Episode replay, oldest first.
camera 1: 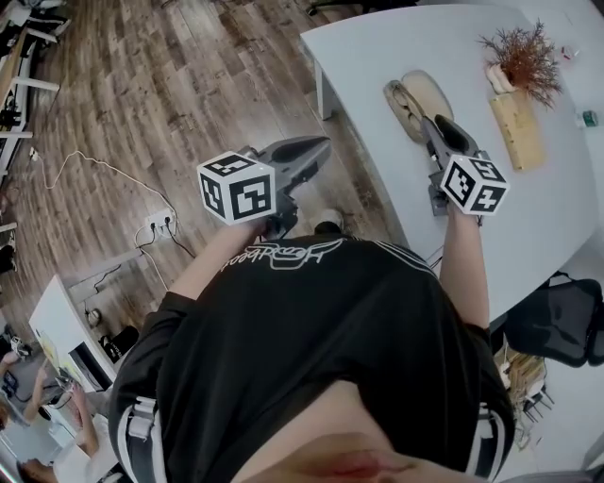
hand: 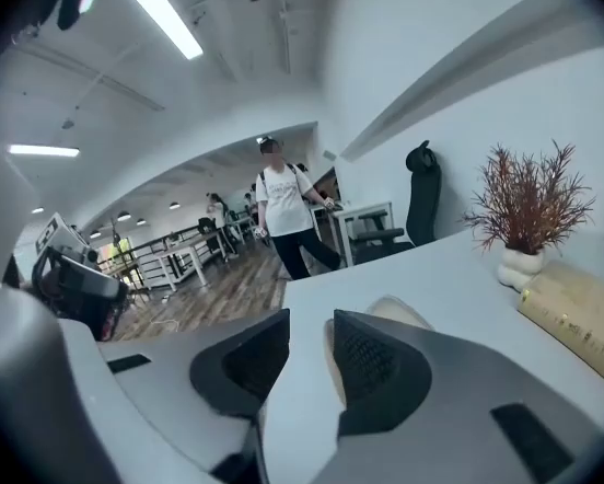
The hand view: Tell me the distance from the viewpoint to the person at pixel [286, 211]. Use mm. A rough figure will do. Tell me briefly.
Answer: About 1529 millimeters.
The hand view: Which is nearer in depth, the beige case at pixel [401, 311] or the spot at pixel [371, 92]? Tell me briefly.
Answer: Should be the beige case at pixel [401, 311].
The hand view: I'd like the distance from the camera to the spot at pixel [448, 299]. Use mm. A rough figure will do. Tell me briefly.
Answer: Close to 242 millimeters.
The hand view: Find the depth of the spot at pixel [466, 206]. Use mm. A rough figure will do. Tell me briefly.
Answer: Around 655 millimeters.
